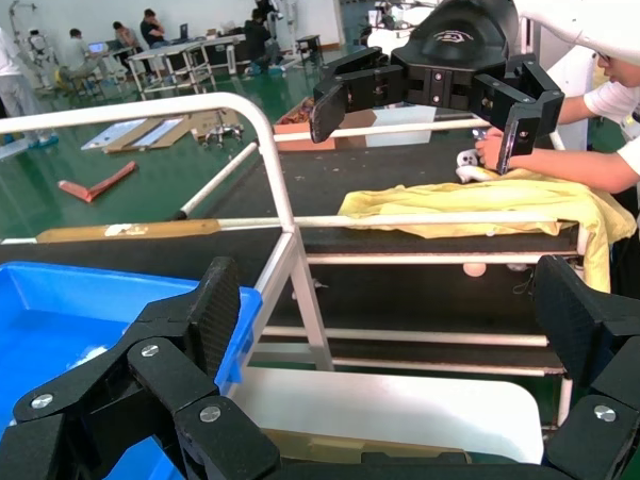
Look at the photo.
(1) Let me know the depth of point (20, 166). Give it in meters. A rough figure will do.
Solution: Roughly 4.94m
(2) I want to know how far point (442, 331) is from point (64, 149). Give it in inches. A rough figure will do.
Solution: Roughly 203in
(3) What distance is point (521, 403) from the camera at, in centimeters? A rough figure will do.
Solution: Roughly 64cm
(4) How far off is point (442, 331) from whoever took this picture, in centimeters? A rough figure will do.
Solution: Roughly 130cm
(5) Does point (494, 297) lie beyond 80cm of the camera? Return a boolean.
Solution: True
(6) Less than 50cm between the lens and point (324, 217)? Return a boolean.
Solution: False
